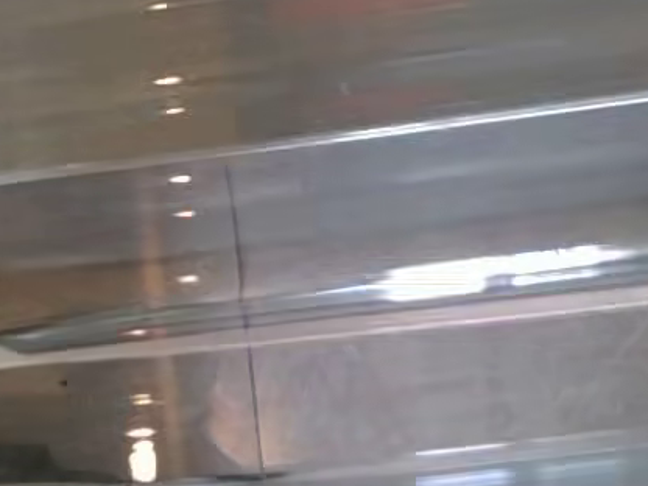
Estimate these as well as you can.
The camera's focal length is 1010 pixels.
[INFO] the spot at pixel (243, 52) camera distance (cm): 29.1
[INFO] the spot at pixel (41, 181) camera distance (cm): 28.9
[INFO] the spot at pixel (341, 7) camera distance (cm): 29.2
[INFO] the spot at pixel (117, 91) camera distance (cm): 29.0
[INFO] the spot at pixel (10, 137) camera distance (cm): 28.8
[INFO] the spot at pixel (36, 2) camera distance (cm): 28.9
